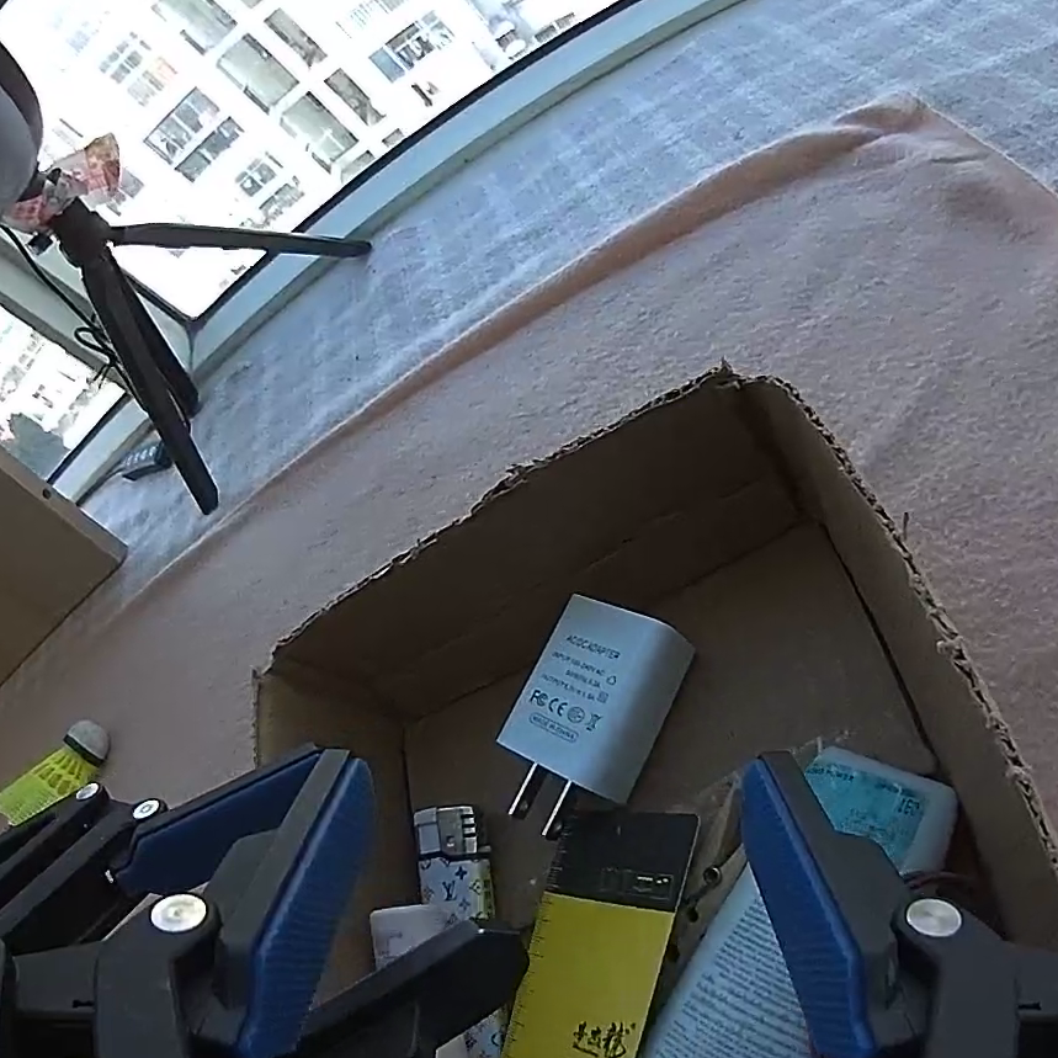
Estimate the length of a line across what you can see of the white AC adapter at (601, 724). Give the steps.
True size ≈ 3.7 cm
Endpoints: (523, 688), (651, 748)
Apparent size = sqrt((651 - 523)^2 + (748 - 688)^2) = 141 px
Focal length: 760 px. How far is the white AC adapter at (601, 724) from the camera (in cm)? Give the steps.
Distance = focal length * true size / apparent size = 760 * 3.7 / 141 = 19.9 cm
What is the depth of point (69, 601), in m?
0.491
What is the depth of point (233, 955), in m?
0.070
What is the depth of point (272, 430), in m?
0.418
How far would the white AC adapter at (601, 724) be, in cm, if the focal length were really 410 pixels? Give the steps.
Distance = focal length * true size / apparent size = 410 * 3.7 / 141 = 10.8 cm
